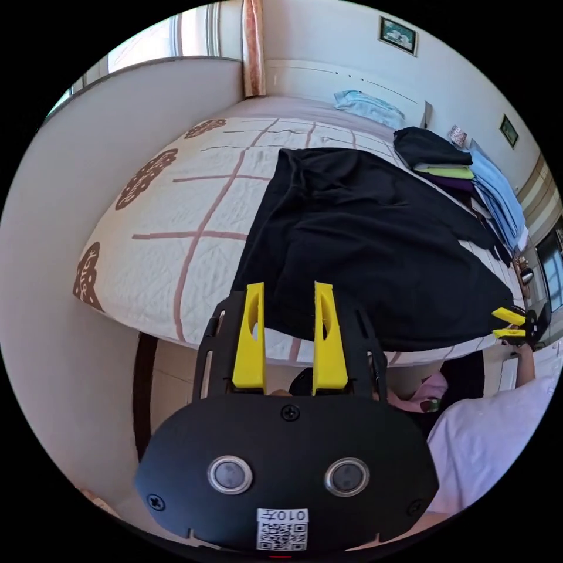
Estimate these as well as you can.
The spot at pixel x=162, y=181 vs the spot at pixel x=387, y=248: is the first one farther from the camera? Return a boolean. true
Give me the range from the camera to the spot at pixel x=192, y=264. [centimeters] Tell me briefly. Around 29.2cm.
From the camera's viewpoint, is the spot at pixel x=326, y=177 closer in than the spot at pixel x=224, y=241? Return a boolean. false
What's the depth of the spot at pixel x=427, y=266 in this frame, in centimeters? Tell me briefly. Approximately 28.8cm.
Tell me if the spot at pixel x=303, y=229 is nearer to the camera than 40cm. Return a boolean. true
